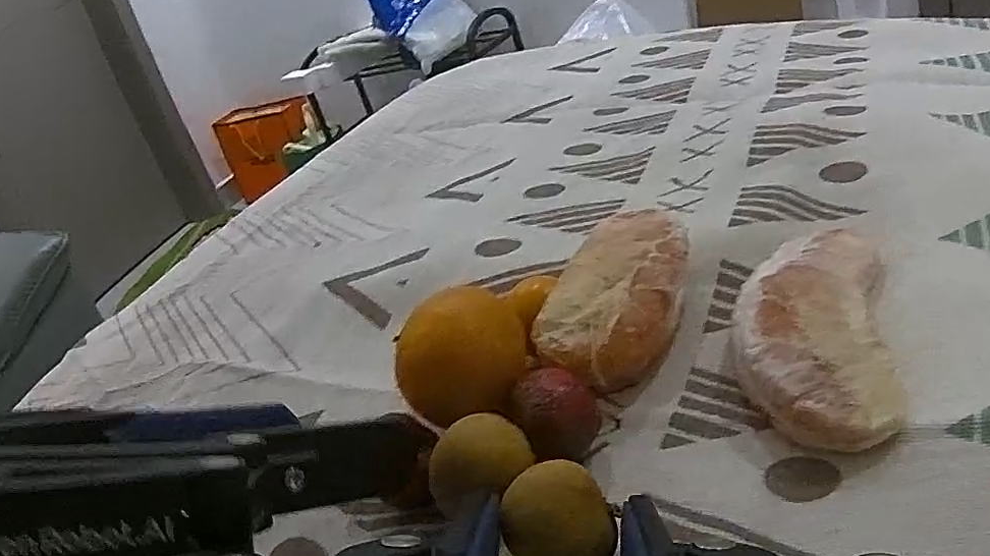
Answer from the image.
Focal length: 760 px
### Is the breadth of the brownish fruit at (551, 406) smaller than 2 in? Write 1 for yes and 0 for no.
1

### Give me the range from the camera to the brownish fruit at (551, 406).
7.5 in.

